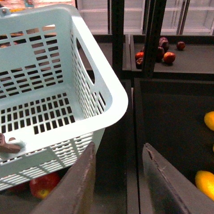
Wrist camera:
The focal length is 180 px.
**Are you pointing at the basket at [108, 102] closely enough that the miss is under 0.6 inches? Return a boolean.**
False

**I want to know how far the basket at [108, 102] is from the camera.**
Around 8.7 inches.

